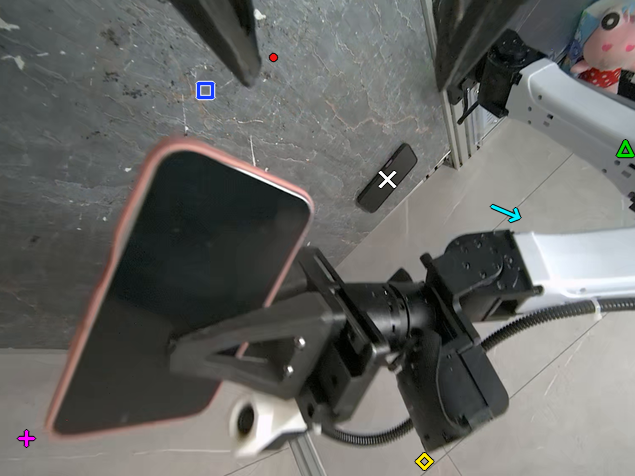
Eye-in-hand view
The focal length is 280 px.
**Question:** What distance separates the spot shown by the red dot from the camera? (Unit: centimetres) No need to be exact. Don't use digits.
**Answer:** thirty-four centimetres

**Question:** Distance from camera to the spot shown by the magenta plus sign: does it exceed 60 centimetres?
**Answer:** nope

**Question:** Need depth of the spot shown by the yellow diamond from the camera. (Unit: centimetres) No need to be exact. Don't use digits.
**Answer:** fifty-seven centimetres

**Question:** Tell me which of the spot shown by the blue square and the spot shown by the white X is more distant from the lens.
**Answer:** the spot shown by the white X

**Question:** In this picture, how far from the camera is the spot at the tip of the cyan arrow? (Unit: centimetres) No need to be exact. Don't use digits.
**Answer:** sixty-one centimetres

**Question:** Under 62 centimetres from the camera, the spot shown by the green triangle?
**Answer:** yep

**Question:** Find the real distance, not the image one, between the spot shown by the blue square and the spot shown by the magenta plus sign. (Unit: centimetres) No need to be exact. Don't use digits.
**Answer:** forty-seven centimetres

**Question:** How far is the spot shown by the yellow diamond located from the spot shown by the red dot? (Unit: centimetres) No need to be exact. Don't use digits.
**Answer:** seventy-three centimetres

